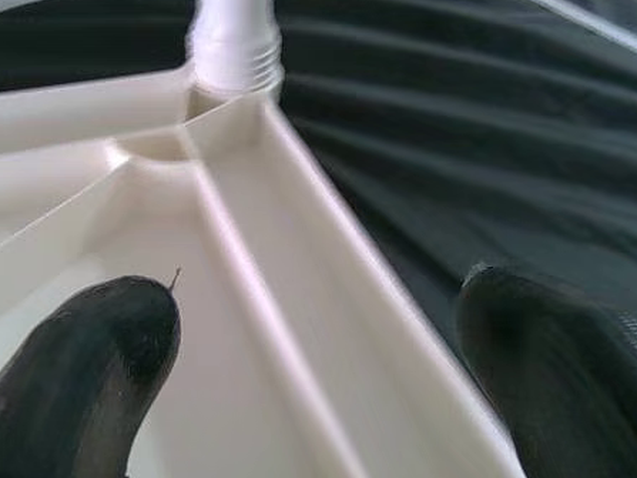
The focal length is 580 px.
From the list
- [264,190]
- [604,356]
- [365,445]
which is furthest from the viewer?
[264,190]

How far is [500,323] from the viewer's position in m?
0.088

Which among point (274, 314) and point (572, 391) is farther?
point (274, 314)

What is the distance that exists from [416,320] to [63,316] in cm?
21.1

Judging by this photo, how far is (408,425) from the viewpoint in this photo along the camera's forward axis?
0.253m

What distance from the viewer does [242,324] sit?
28.5cm

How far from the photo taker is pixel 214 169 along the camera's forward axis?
0.352m

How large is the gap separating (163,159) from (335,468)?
19.5 centimetres

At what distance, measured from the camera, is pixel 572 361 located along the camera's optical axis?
0.070 metres

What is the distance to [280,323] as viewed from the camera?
0.275 metres

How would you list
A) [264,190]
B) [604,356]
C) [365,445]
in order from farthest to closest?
[264,190], [365,445], [604,356]

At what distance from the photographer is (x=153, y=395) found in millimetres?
90

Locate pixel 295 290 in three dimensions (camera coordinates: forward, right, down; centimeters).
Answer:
(30.2, -1.2, 2.7)

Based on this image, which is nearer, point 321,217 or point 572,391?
point 572,391

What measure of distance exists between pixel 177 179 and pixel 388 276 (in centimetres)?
12.7

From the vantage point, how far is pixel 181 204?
12.89 inches

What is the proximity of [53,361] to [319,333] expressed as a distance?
0.225 meters

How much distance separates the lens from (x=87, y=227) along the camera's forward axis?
29.9 centimetres

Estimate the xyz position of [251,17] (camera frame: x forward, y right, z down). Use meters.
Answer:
(0.320, -0.036, -0.119)

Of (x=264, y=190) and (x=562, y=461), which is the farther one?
(x=264, y=190)

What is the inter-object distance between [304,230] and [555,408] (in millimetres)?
261

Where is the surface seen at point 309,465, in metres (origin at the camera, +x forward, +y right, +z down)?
(0.238, -0.004, 0.094)

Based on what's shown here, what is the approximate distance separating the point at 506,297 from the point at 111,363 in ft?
0.183
